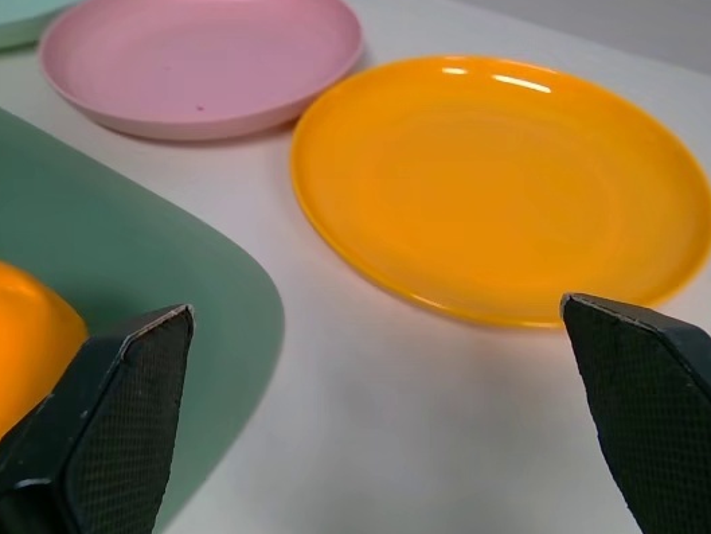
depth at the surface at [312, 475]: 18 cm
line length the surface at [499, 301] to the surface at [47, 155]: 25 cm
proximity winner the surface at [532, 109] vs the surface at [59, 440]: the surface at [59, 440]
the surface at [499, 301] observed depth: 23 cm
